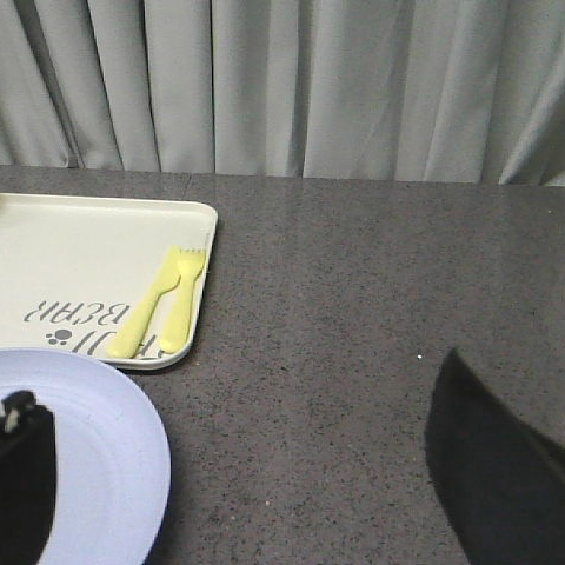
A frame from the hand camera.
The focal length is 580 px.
how far left-right is the plate at column 112, row 441 relative to the hand
Answer: left by 0.076 m
Find the gripper-frame vertical offset from the pointing axis to the plate at column 112, row 441.
Answer: down by 0.162 m
Along the approach direction, how far must the gripper still advance to reach the plate at column 112, row 441?
Answer: 0.210 m
